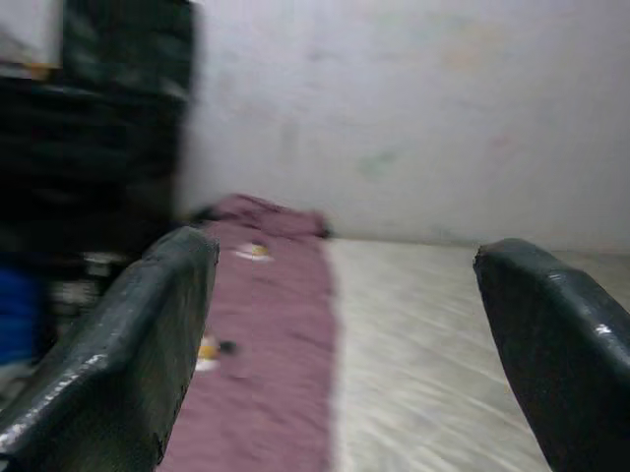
how far away is pixel [196, 272] from pixel [338, 289]
Answer in cm. Return JSON.

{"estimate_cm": 97.4}

Please estimate how far pixel [554, 306] lies from pixel [372, 313]. Answer in cm. Return JSON.

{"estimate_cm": 89.9}

Which of these is closer to the viewer: pixel [554, 306] or pixel [372, 313]? Return JSON.

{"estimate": "pixel [554, 306]"}

What distance separates pixel [568, 301] from the camera in cm? Return JSON.

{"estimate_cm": 6.9}

Need the closer of pixel [196, 272] and pixel [42, 186] to the camera. Return JSON.

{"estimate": "pixel [196, 272]"}

